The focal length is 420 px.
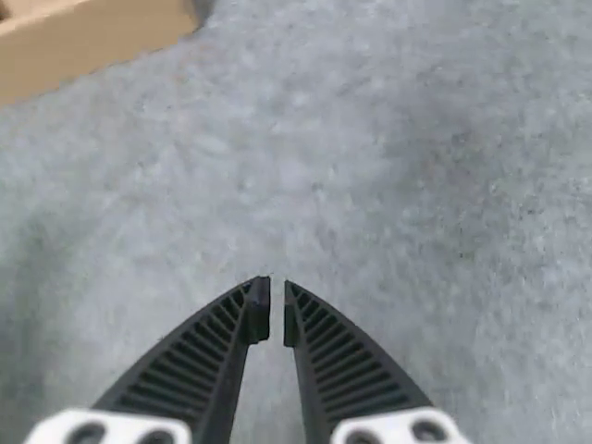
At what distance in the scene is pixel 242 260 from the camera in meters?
0.28

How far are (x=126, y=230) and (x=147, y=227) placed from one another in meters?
0.01

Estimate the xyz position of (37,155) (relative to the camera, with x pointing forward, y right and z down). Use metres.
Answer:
(0.296, -0.189, -0.047)

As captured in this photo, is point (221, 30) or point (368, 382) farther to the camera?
point (221, 30)

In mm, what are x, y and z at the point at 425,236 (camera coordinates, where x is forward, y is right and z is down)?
(279, 81, 9)

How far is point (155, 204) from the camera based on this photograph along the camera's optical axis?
0.29 metres

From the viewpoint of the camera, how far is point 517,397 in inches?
10.61

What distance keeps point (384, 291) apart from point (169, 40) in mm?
224

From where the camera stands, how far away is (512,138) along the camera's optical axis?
279 mm

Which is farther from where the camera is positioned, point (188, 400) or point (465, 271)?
point (465, 271)

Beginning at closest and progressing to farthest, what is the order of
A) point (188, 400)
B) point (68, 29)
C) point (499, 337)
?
point (188, 400) < point (68, 29) < point (499, 337)

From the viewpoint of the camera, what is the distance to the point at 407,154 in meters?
0.28

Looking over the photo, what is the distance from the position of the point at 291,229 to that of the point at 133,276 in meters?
0.11

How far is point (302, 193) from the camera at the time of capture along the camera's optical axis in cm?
28.5

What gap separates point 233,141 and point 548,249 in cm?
22.2

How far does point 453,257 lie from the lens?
0.910ft

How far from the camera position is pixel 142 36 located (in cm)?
26.9

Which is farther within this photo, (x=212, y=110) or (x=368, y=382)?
(x=212, y=110)

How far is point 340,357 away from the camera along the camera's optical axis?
0.10 m

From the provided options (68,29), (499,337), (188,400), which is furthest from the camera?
(499,337)

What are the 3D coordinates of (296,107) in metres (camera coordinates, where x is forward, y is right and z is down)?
(0.288, -0.005, -0.079)

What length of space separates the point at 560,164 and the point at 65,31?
315 mm

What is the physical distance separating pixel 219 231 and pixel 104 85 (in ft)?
0.43
